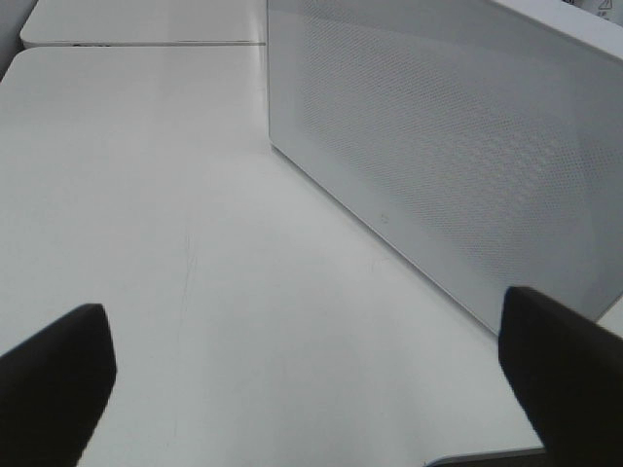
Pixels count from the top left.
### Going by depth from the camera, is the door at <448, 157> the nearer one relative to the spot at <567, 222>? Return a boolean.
False

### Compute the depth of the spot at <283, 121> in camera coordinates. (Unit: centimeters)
51.1 cm from the camera.

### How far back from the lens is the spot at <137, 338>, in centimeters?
Somewhere near 39.6 cm.

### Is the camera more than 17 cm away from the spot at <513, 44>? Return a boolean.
True

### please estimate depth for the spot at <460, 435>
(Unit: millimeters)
The spot at <460, 435> sits about 352 mm away.

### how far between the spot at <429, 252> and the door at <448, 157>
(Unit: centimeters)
They're about 10.3 cm apart.

